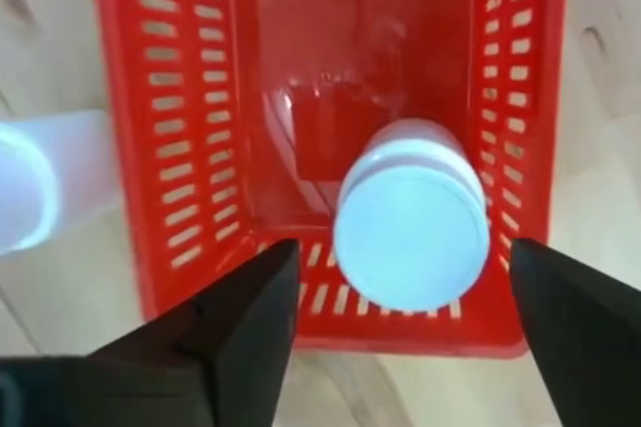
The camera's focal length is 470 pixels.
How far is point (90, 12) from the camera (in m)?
0.176
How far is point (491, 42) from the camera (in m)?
0.152
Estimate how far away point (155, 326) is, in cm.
6.6
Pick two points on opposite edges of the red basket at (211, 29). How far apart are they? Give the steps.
Real size: about 11.7 cm
Edges: (119, 142), (553, 142)
Apparent size = 553 - 119 = 434 px
